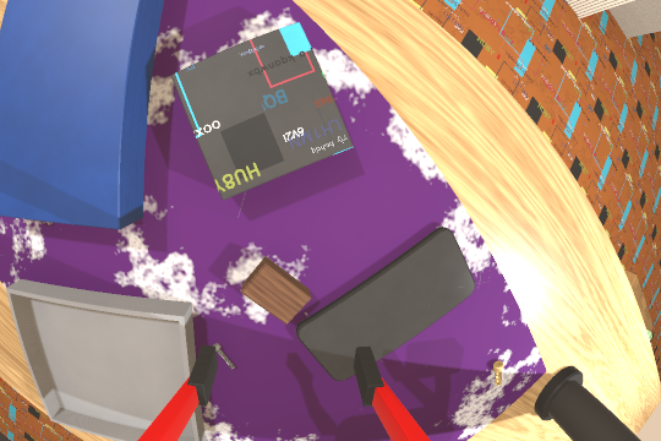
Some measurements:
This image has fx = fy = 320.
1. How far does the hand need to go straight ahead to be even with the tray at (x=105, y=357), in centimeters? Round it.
9 centimeters
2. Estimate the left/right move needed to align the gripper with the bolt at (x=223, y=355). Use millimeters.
55 millimeters left
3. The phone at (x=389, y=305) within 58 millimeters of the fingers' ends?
no
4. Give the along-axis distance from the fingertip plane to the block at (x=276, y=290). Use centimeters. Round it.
8 centimeters
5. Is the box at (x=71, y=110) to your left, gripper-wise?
yes
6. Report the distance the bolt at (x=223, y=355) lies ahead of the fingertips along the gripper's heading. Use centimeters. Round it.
9 centimeters
